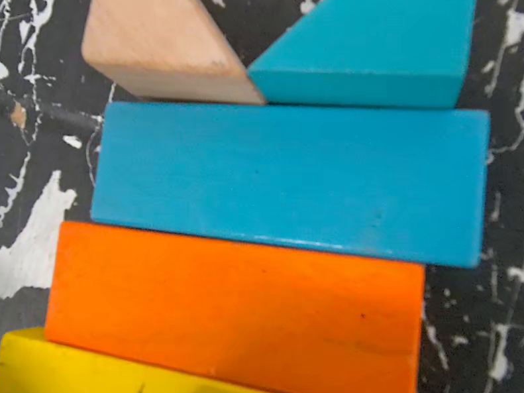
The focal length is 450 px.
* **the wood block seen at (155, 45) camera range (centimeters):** 8.1
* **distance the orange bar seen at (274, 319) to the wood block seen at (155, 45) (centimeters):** 5.2
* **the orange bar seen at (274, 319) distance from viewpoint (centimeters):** 8.2
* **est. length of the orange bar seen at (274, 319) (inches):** 2.9
